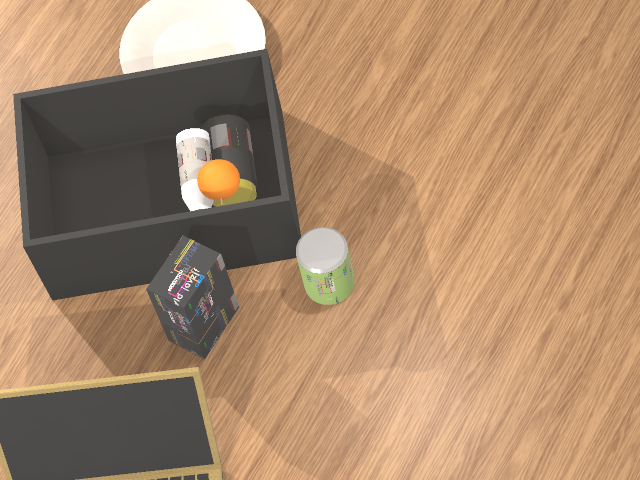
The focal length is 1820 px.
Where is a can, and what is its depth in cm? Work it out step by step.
Location: (325, 265)
Edge pixels: (301, 272), (350, 259)
Size in the image = √((350 − 301)² + (272 − 259)²) = 51 px
Real size ≈ 7.2 cm
Depth = focal length × real size ÷ size in the image = 1820 × 7.2 ÷ 51 = 256.9 cm
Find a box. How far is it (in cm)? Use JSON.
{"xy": [193, 297], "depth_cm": 249.5}
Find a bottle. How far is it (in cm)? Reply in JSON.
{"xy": [191, 165], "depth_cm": 266.1}
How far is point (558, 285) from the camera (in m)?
2.623
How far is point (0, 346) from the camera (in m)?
2.678
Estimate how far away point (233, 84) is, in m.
2.719
